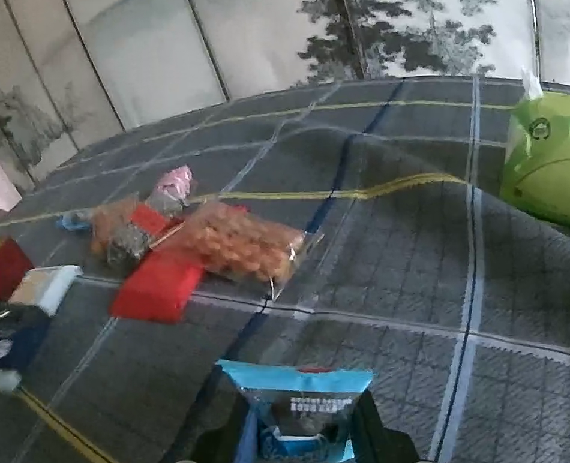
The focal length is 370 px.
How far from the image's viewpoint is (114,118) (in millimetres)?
1431

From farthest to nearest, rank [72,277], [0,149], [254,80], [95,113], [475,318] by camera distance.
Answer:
1. [0,149]
2. [95,113]
3. [254,80]
4. [72,277]
5. [475,318]

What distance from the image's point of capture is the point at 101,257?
12.67 inches

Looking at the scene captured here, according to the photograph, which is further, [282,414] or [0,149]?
[0,149]

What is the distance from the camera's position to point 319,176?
30.8 cm

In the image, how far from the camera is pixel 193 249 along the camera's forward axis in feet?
0.766

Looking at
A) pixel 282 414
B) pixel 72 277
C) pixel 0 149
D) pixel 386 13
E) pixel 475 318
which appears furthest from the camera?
pixel 0 149

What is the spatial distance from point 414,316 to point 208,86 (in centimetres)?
124.8

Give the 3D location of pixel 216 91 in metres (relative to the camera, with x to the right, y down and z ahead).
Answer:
(-0.242, -0.504, 1.237)

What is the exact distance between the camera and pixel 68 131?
1.647m

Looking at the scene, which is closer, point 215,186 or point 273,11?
point 215,186

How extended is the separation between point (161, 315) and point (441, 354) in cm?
16.3

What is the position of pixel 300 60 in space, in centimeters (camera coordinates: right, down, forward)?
(4.0, -51.8, 102.8)

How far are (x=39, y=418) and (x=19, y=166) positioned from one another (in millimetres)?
2423

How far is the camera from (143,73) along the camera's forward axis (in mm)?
1255

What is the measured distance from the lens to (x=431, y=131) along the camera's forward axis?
347 mm

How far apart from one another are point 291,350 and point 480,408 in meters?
0.093

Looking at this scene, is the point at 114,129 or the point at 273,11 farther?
the point at 114,129

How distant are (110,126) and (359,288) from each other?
1.602 meters

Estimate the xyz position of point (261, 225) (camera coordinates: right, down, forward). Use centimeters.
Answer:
(-1.5, -0.4, 23.5)

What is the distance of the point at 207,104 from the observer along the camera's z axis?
1.279 m

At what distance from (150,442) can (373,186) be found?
21.7 centimetres

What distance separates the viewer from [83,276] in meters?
0.308
